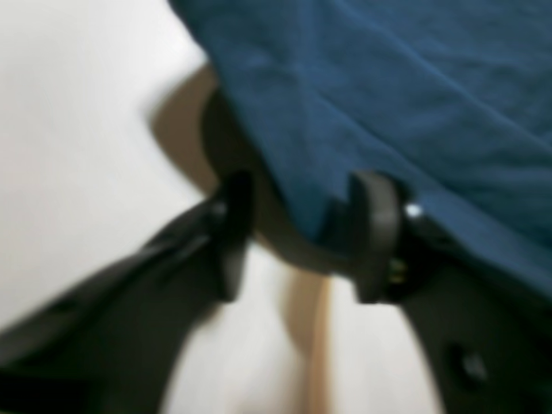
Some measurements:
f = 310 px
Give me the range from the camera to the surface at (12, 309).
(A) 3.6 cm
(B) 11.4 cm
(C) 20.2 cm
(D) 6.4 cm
B
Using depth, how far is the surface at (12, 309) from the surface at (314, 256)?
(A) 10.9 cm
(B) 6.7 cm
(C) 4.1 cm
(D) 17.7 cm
A
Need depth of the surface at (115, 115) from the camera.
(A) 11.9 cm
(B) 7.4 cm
A
